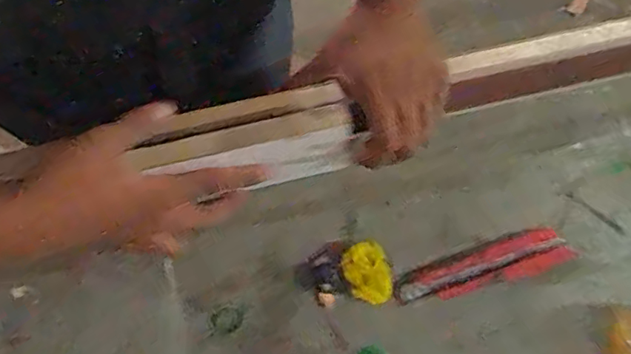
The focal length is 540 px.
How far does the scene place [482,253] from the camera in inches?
18.55

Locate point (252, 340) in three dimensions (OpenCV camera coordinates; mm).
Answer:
(-52, 134, 463)

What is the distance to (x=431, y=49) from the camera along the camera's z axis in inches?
16.69

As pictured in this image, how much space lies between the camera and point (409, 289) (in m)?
0.466

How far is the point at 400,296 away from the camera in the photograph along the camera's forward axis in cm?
46.4

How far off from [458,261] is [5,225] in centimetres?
38.8

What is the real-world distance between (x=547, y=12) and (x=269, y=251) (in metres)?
1.355

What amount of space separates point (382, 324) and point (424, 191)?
0.117 m

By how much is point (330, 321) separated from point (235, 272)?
0.292 feet

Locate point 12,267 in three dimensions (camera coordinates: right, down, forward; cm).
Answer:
(-25.6, 7.5, 46.4)

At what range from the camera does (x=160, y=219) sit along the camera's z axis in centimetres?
40.6

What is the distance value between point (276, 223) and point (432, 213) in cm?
13.5

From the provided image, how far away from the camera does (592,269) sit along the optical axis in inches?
18.53

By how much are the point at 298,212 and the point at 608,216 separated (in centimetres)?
27.6

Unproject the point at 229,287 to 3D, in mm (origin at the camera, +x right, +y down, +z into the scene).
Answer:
(-72, 91, 462)

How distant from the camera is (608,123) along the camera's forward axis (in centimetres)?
49.5

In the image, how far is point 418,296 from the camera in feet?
1.530

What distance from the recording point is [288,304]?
46.4cm
